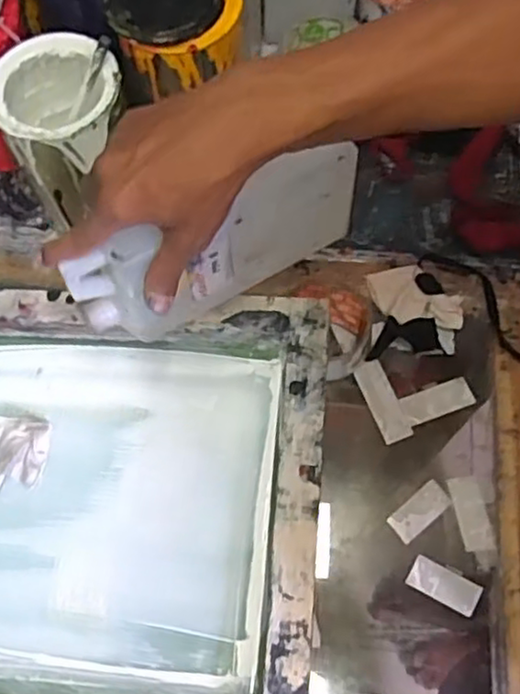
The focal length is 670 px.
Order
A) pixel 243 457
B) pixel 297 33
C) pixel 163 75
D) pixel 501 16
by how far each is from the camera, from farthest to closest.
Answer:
pixel 297 33, pixel 163 75, pixel 243 457, pixel 501 16

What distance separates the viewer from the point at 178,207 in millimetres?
408

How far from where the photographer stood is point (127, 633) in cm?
49.2

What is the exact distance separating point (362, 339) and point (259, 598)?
245mm

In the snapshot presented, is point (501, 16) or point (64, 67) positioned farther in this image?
point (64, 67)

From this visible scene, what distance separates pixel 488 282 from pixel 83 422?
1.281 ft

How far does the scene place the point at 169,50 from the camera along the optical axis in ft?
1.88

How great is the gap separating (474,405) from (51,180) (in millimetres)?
414

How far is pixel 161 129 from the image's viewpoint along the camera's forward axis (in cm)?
38.8

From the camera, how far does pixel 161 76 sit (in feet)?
1.97

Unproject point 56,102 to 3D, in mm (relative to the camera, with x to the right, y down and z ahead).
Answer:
(-193, -228, 642)

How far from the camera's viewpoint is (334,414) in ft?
1.92

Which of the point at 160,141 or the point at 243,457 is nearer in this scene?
the point at 160,141

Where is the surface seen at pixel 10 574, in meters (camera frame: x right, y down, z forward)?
(-0.201, 0.183, 0.516)

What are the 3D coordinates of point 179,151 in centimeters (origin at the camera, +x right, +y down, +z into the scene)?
(-4.7, -11.0, 38.8)

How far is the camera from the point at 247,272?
19.99 inches

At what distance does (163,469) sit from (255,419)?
85 mm

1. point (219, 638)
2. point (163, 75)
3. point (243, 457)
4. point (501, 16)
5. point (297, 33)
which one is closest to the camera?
point (501, 16)

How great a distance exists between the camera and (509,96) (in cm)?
39.3

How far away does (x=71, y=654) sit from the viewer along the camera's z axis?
0.49 m

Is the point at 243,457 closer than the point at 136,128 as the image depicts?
No

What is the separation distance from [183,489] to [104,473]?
0.07 metres

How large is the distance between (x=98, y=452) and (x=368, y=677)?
11.07 inches
